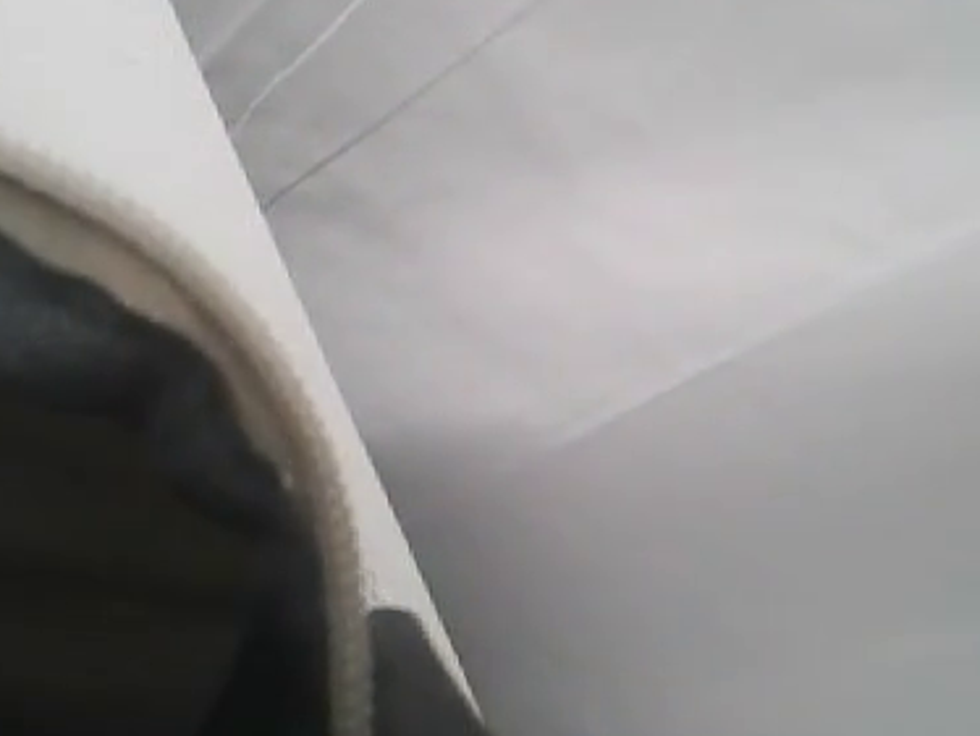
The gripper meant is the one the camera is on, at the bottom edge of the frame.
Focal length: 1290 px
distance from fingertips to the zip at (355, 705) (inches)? About 0.9 in.
